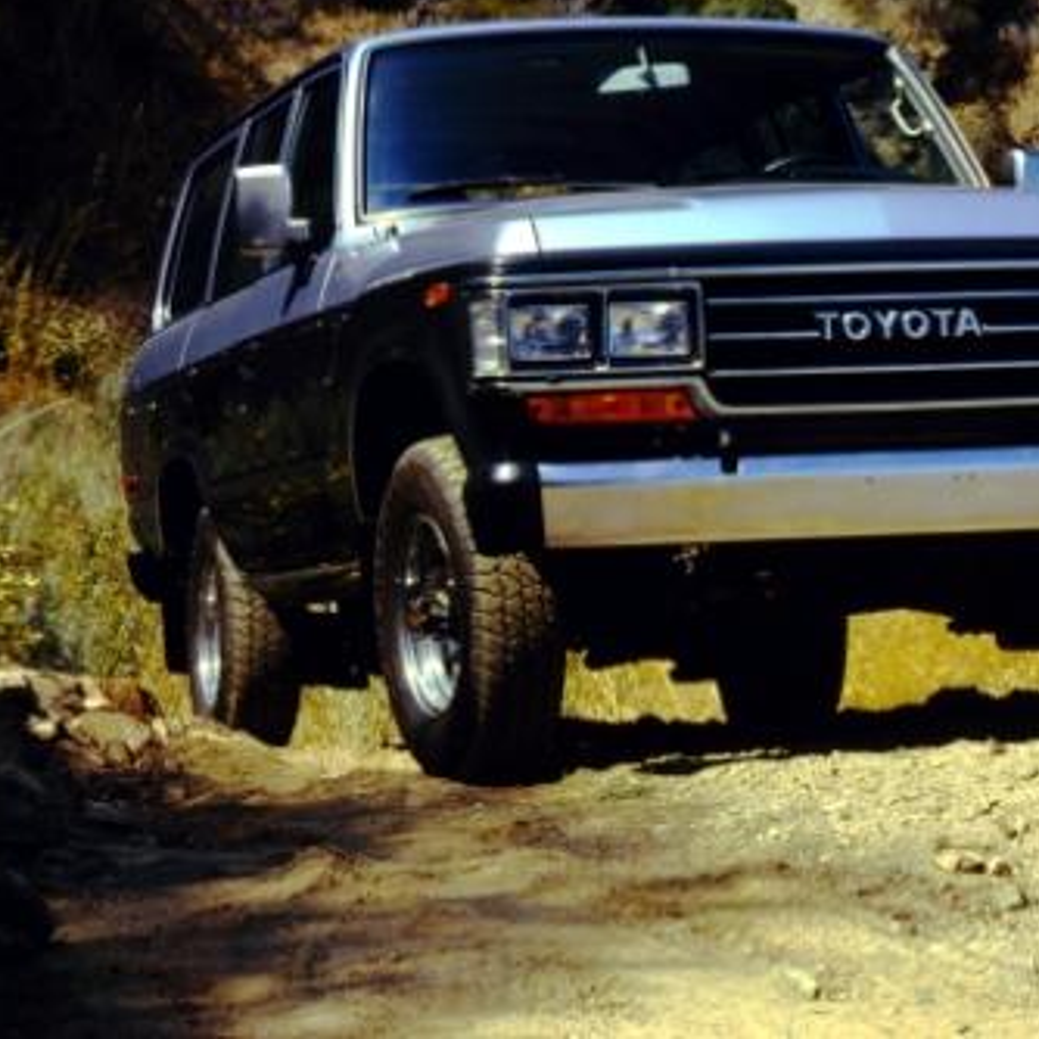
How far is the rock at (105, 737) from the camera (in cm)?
788.1
